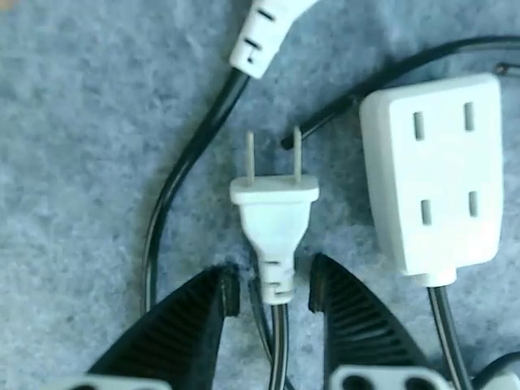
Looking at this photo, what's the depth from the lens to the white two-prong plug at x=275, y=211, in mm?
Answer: 100 mm.
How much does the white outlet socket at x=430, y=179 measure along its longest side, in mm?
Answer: 55 mm.
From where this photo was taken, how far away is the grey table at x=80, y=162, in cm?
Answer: 10.2 cm.
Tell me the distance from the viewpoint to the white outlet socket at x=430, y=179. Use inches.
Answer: 3.6 in.
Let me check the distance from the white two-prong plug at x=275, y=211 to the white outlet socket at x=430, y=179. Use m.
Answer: 0.040 m.
